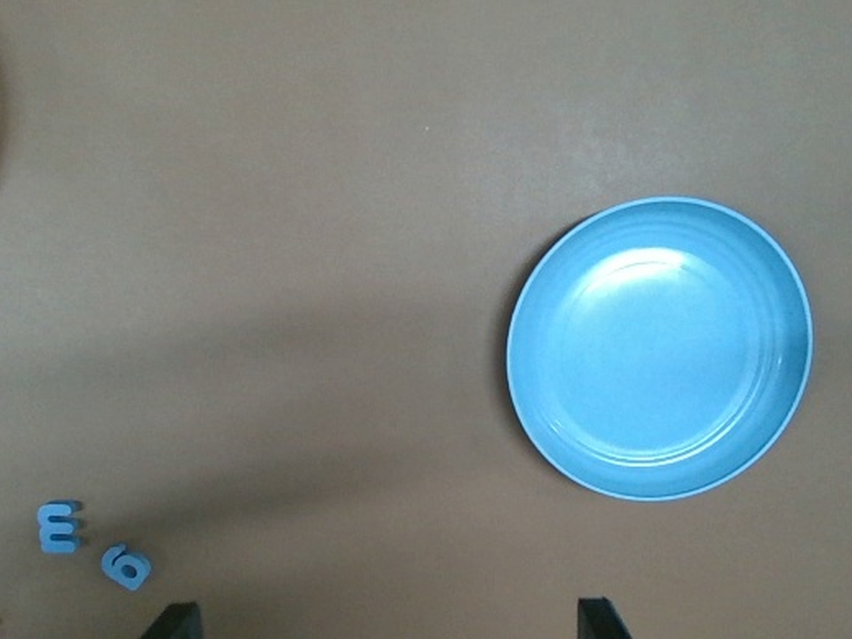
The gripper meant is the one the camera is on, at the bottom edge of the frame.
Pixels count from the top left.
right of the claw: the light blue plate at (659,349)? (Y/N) Y
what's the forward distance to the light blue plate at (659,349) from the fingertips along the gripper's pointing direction It's 26.9 cm.
